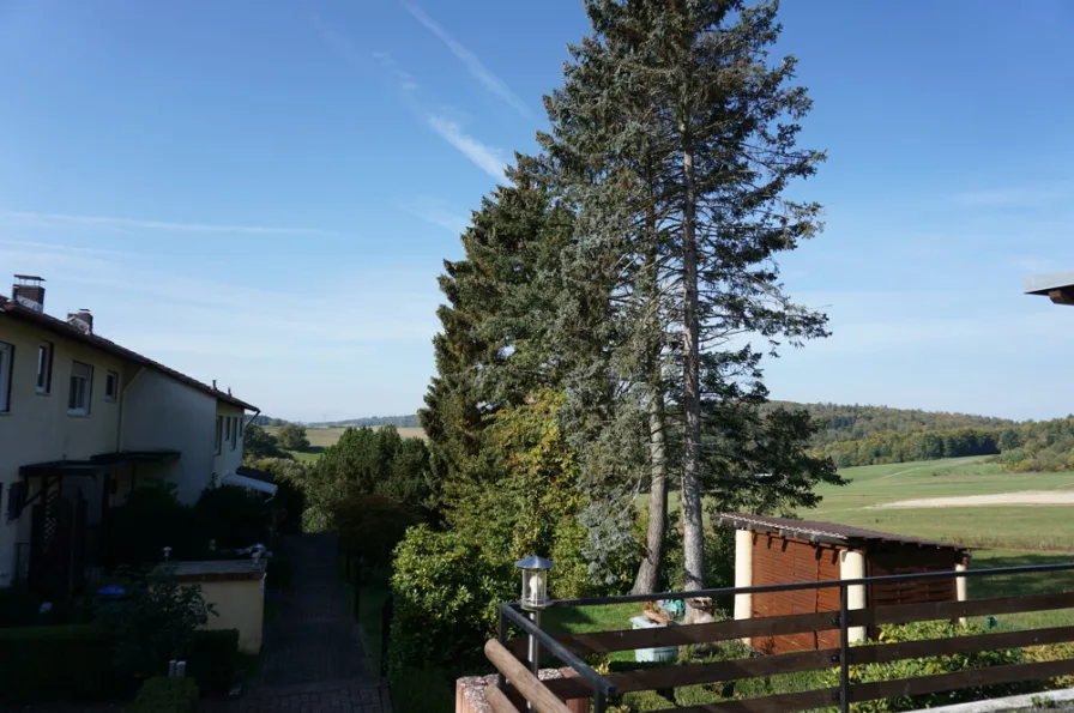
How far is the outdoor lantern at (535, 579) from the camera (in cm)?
460.9
